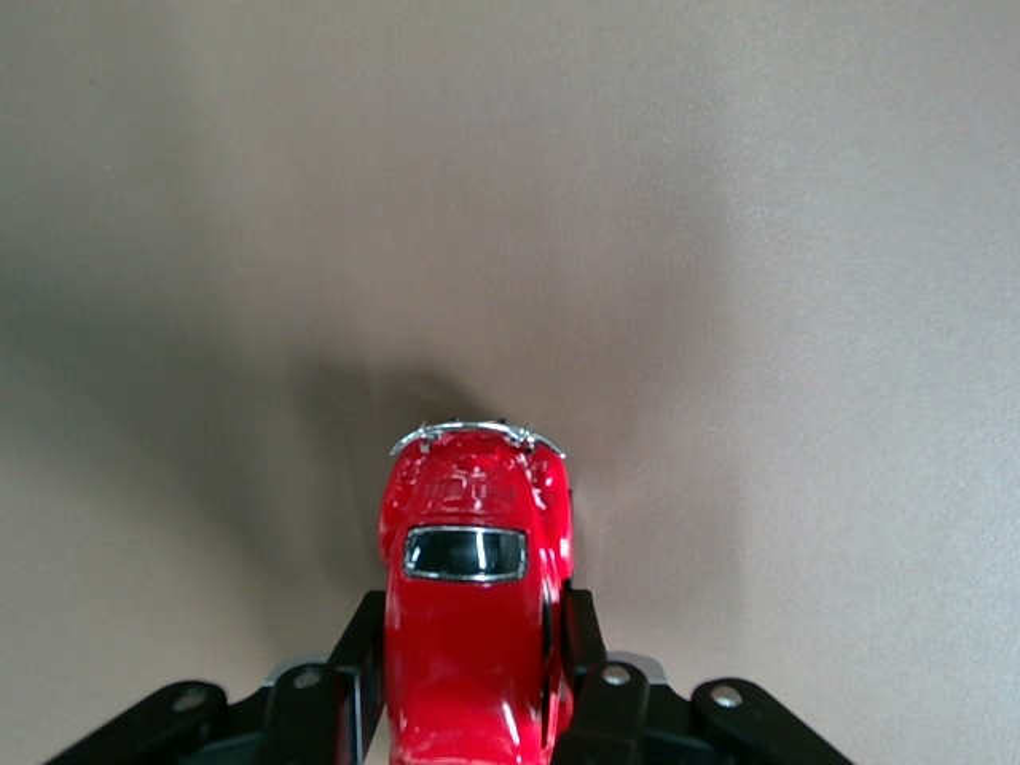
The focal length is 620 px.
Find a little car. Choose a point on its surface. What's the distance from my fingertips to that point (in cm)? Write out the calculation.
Where the fingertips would meet: at (476, 622), depth: about 16.4 cm
Little car: at (475, 529), depth: about 12.5 cm
Forward = object depth - fingertip depth = 12.5 - 16.4 = -3.9 cm
Right of the fingertips: about 0.2 cm
Down from the fingertips: about -3.4 cm
Distance = sqrt(forward^2 + right^2 + down^2) = sqrt((-3.9)^2 + 0.2^2 + (-3.4)^2) = 5.2 cm
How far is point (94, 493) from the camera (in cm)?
17.7
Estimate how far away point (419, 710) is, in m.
0.120
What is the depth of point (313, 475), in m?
0.167
